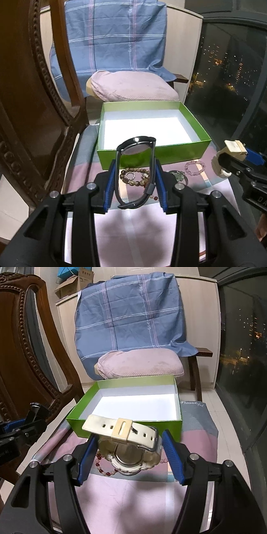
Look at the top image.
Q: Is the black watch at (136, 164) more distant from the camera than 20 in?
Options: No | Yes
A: No
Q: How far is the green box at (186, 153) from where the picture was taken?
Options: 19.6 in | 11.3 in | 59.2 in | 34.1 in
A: 11.3 in
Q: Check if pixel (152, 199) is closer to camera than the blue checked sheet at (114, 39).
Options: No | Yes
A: Yes
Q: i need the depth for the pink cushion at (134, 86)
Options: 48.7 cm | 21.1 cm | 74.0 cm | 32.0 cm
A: 48.7 cm
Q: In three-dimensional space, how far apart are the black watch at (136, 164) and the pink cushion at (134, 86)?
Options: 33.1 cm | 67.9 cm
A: 33.1 cm
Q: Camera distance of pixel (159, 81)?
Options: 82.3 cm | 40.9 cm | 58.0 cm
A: 58.0 cm
